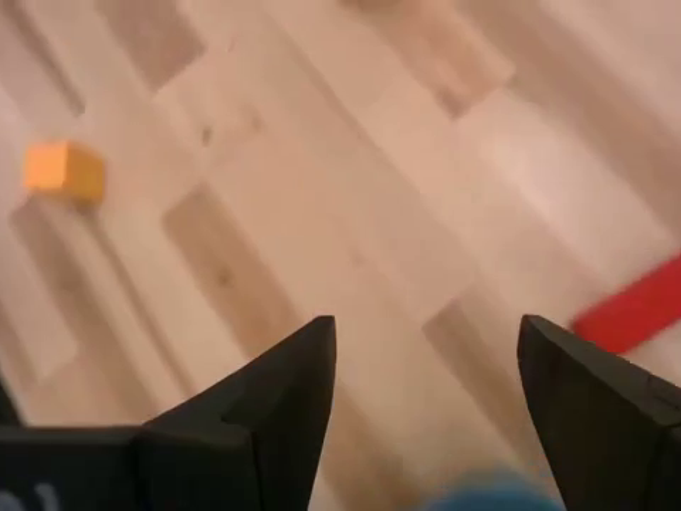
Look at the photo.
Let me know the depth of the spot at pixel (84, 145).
Roughly 32.9 centimetres
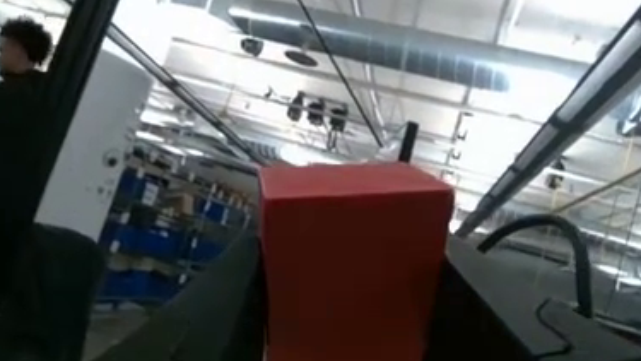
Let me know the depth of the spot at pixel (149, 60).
Roughly 438.1 centimetres
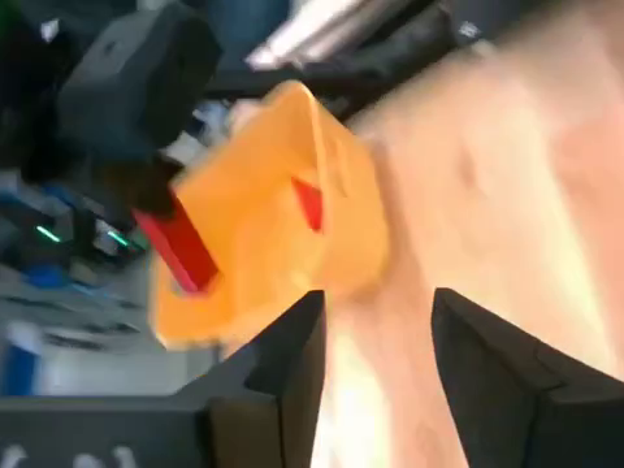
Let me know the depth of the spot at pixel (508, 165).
Roughly 24.4 centimetres
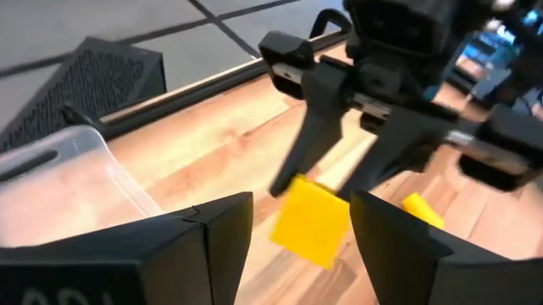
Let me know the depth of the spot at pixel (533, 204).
Roughly 49.9 centimetres
